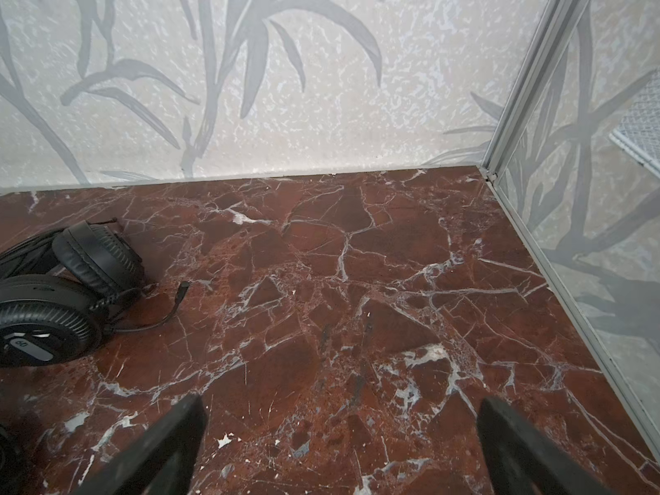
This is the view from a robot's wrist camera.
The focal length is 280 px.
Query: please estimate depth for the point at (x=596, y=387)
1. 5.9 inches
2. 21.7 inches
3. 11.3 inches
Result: 3
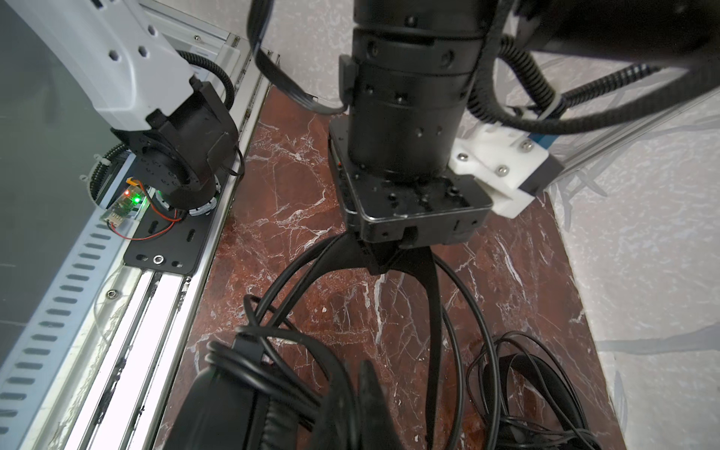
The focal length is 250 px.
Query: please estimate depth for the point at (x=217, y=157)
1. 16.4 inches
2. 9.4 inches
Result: 2
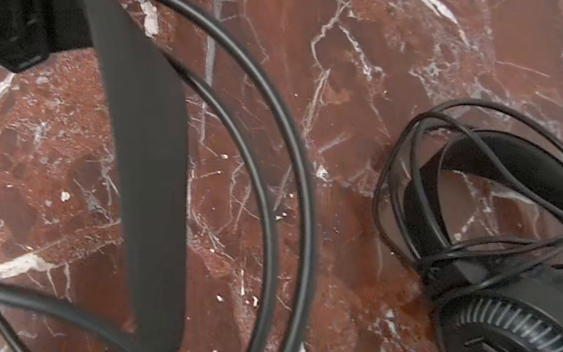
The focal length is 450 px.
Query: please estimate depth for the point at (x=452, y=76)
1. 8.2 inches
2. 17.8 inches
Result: 2
